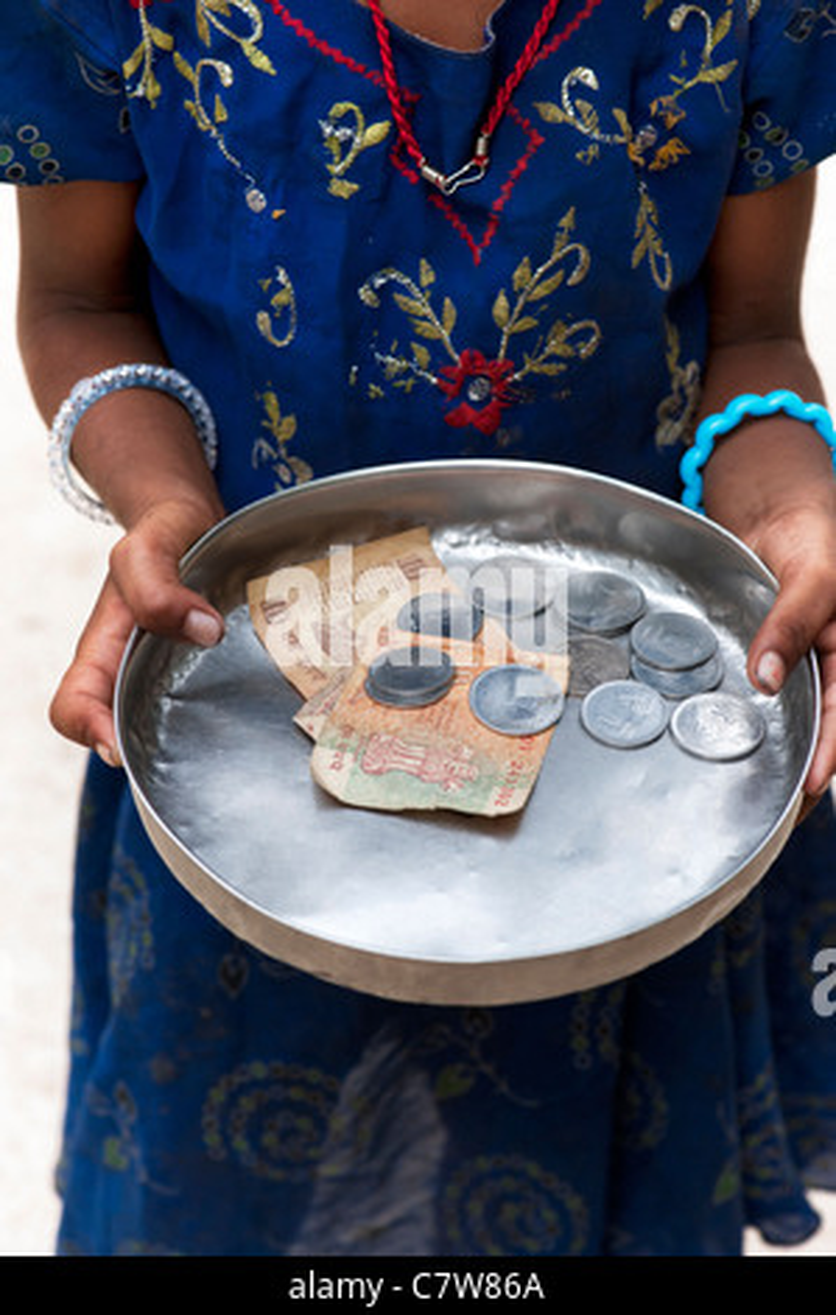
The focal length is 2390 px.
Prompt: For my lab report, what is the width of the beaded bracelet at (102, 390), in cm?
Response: I'd put it at 5.1 centimetres.

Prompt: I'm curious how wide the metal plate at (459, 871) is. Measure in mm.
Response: About 185 millimetres, judging by the image.

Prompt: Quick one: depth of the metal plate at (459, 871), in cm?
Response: The depth is 63.5 centimetres.

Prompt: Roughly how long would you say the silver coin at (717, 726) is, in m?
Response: About 0.026 metres.

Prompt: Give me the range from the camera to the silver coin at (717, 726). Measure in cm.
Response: Roughly 66.5 centimetres.

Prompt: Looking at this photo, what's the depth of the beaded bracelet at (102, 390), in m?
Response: It's about 0.749 metres away.

